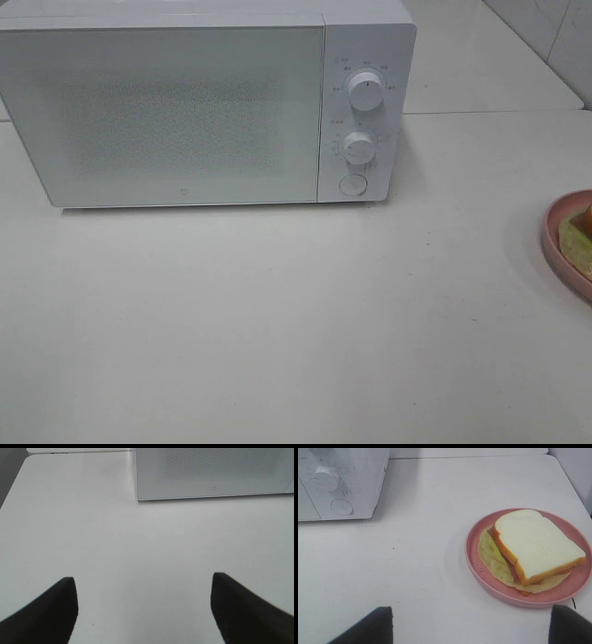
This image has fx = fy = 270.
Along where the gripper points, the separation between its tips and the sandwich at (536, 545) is 29.0 cm.
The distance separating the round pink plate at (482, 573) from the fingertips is 32.5 cm.
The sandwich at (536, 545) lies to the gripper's right.
